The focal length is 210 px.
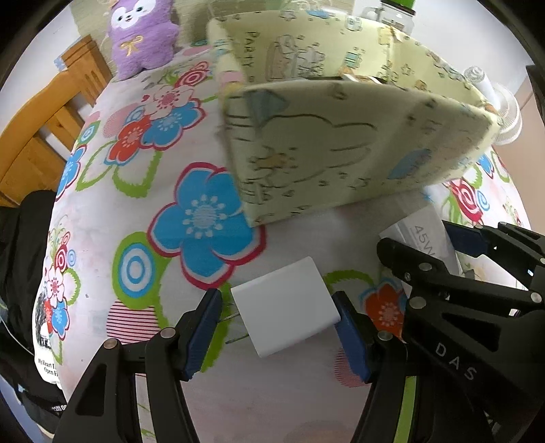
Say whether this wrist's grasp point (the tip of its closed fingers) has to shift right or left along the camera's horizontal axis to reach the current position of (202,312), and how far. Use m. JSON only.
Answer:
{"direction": "left", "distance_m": 0.033}

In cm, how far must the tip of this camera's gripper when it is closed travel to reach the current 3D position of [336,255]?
4.7

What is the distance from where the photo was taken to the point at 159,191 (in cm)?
14.7

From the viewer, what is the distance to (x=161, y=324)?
0.116 metres

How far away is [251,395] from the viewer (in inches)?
4.08

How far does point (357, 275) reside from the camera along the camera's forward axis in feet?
0.418

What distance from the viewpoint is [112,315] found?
11.6 cm

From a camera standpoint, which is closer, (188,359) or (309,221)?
(188,359)

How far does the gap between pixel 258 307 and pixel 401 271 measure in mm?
76

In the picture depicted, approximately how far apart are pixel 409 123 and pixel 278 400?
0.534 feet

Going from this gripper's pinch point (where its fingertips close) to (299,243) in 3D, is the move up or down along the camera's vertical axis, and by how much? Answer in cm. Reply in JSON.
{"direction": "up", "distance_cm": 3.1}

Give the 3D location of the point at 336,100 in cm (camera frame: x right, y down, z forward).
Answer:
(1.9, -4.1, 5.1)

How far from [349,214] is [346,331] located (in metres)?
0.083

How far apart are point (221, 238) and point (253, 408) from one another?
0.116m

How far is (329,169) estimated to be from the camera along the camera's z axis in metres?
0.086

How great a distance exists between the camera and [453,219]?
141 millimetres

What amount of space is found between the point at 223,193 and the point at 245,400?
0.143 metres

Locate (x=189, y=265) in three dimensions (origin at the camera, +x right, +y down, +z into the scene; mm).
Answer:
(-56, 18, 129)

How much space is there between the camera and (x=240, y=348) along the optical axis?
0.114 m

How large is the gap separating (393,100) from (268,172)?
56 millimetres

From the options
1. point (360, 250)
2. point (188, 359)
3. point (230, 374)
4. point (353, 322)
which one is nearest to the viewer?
point (188, 359)

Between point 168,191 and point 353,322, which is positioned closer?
point 353,322

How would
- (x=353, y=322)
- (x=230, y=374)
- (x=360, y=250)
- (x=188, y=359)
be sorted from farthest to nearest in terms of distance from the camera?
(x=360, y=250) > (x=230, y=374) > (x=353, y=322) > (x=188, y=359)

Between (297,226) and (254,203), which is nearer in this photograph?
(254,203)

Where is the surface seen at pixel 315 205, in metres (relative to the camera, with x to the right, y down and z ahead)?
(0.024, -0.019, 0.121)

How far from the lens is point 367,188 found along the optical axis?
11.5 centimetres

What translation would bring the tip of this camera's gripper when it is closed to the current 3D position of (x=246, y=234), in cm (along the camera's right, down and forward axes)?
(-1.8, -3.7, 0.5)
